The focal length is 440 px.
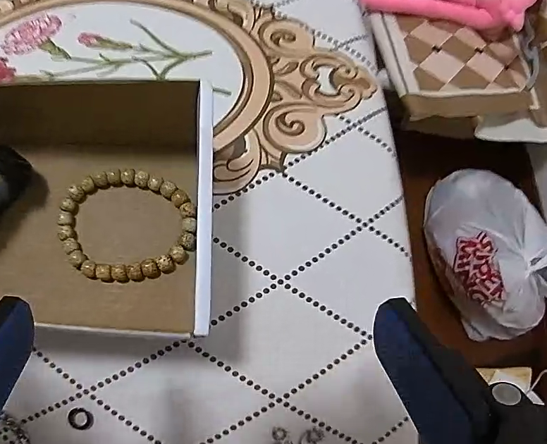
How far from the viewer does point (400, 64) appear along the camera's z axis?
599 mm

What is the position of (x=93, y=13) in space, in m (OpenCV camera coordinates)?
(-0.132, -0.156, 0.278)

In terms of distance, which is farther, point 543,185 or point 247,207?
point 543,185

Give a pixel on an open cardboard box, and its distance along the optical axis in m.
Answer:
[204, 195], 0.178 m

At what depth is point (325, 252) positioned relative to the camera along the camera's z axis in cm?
25.4

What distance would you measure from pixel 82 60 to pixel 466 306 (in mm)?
630

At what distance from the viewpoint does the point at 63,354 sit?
0.213 metres

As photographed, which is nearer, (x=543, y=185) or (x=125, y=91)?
(x=125, y=91)

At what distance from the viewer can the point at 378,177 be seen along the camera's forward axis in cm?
27.3

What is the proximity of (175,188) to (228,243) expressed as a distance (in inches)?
1.73

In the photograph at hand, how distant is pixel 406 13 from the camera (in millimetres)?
624

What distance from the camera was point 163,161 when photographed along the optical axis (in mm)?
250

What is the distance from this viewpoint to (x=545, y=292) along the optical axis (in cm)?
60.0

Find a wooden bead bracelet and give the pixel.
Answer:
(129, 223)

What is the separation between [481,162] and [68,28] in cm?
78.4

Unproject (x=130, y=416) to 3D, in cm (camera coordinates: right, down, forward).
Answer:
(-7.3, 10.8, 21.0)

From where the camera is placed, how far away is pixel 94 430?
0.204 metres

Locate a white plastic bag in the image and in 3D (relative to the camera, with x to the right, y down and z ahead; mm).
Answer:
(492, 259), at (307, 57, 552)

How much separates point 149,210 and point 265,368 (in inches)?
4.37
